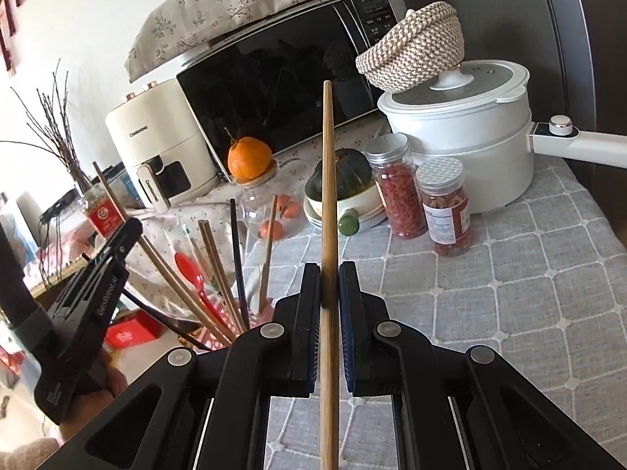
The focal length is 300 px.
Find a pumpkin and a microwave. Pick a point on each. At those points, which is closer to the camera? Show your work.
Pumpkin: at (249, 158), depth ≈ 48.2 cm
Microwave: at (256, 83), depth ≈ 53.3 cm
Comparison: 48.2 < 53.3
Closer: pumpkin
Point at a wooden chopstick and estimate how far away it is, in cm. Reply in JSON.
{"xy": [330, 330], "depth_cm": 10.8}
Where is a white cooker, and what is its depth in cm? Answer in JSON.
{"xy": [471, 114], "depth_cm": 31.3}
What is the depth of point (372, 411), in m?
0.24
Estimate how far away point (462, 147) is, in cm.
34.3
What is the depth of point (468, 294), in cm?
31.1
